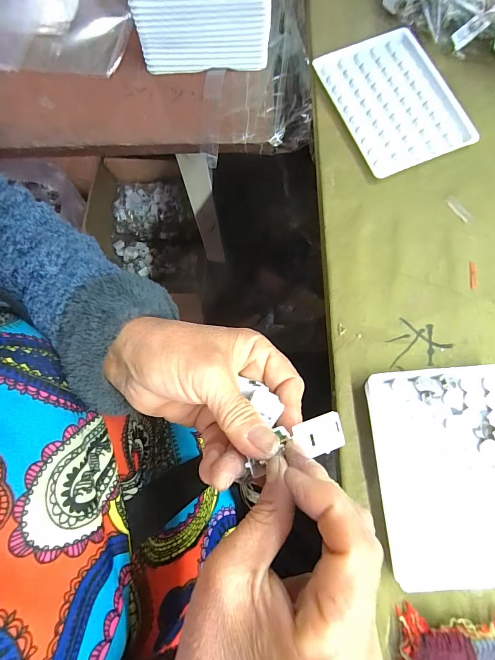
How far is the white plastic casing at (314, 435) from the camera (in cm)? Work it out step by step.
Endpoints: (291, 439), (340, 421)
Physical size ≈ 2.9 cm
Apparent size = √((340 - 291)² + (439 - 421)²) = 52 px
Focal length ≈ 340 px
Depth = focal length × physical size / apparent size = 340 × 2.9 / 52 = 19.0 cm
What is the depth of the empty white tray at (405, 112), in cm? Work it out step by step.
Endpoints: (361, 40), (429, 160)
Physical size ≈ 11.8 cm
Apparent size = √((429 - 361)² + (160 - 40)²) = 138 px
Depth = focal length × physical size / apparent size = 340 × 11.8 / 138 = 29.1 cm
